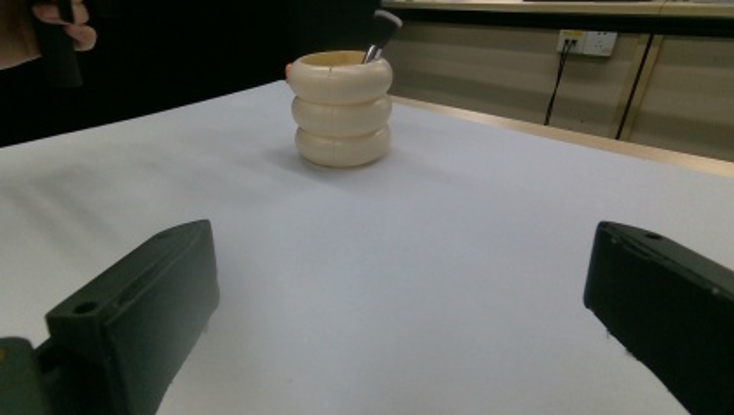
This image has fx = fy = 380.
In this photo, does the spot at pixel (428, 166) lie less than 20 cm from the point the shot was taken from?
no

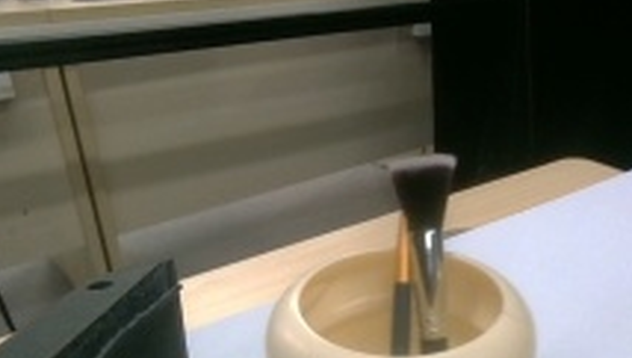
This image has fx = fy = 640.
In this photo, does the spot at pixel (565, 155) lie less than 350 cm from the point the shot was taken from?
yes

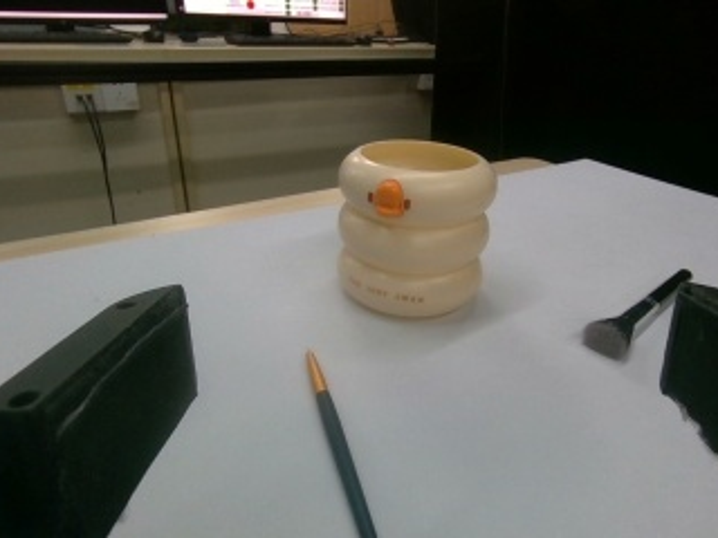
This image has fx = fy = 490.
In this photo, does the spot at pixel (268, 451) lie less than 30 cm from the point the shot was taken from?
yes

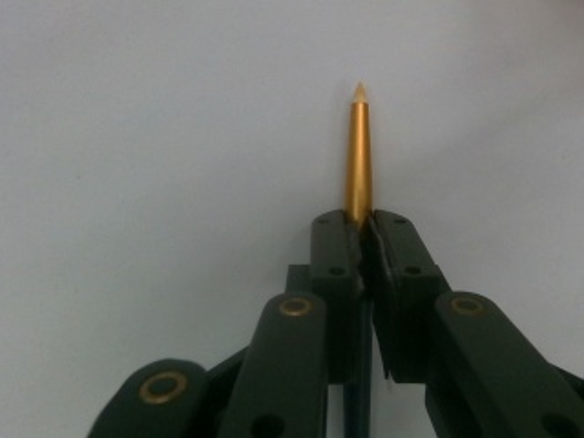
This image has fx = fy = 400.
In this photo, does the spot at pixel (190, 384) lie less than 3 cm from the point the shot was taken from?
no

